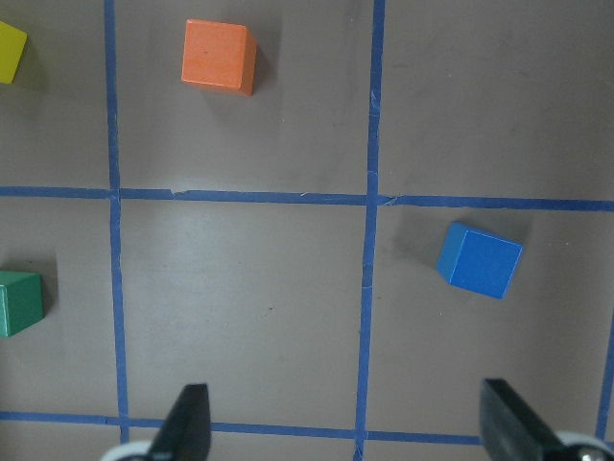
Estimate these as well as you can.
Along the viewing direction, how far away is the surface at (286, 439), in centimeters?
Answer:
It's about 45.8 centimeters away.
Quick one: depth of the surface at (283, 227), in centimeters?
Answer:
Close to 42.4 centimeters.
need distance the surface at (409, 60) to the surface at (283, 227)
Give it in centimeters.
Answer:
It's about 19.0 centimeters.
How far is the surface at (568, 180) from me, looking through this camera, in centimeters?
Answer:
The camera is 40.4 centimeters from the surface at (568, 180).
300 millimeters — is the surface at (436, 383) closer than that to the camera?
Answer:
No.
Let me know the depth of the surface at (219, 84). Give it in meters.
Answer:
The depth is 0.361 meters.
